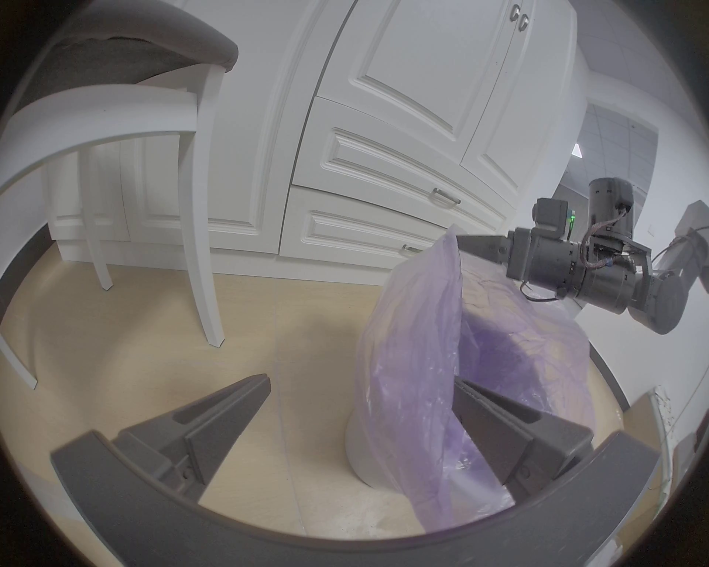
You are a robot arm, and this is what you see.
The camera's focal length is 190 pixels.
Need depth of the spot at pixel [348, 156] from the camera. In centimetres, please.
About 35.5 centimetres
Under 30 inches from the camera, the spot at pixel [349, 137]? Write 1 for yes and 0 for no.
1
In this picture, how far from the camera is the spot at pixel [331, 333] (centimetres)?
About 43.9 centimetres
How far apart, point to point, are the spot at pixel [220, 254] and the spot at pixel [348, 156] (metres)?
About 0.383 metres
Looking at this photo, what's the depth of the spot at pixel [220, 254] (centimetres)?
About 42.0 centimetres
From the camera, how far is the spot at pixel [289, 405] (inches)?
About 11.1 inches
